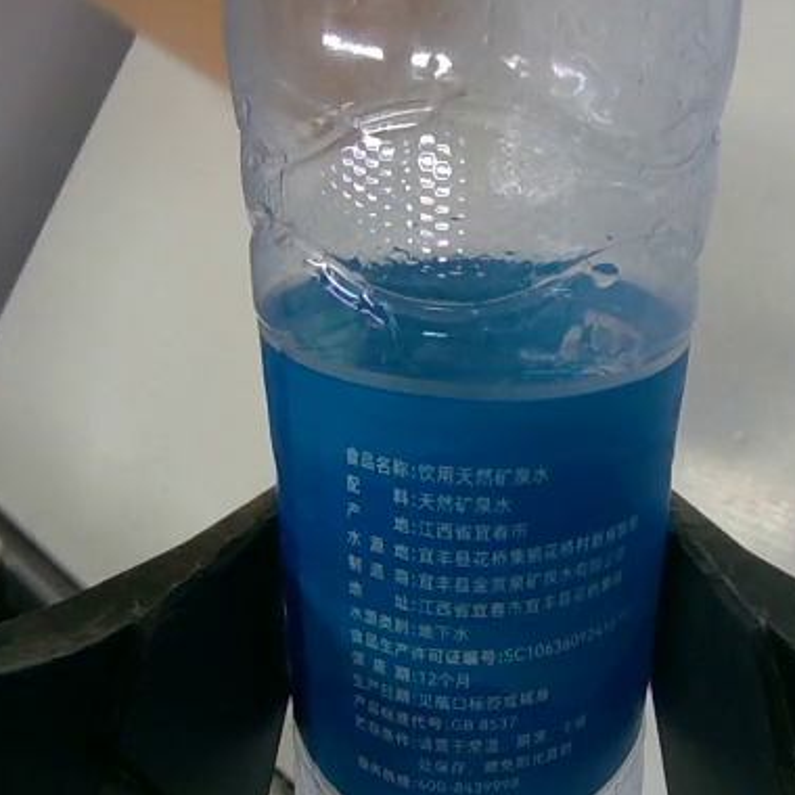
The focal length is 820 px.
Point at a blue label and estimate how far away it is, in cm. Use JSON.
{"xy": [475, 542], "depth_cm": 9.5}
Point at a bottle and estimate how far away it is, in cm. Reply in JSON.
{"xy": [480, 82], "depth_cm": 9.8}
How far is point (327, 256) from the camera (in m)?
0.099
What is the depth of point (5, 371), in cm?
66.5
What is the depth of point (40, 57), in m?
0.680
